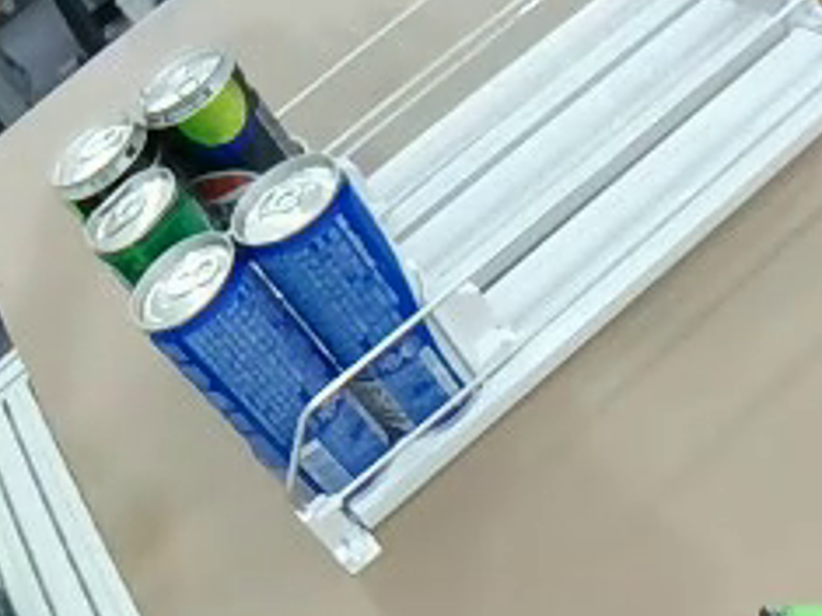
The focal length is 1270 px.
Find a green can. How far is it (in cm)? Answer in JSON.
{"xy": [152, 211], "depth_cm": 55.6}
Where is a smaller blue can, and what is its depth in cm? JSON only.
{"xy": [204, 306], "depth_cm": 49.1}
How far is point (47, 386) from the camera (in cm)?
77.7
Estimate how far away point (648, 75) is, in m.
0.690
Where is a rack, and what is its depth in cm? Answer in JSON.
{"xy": [547, 155], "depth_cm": 68.3}
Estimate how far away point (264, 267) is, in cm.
50.5
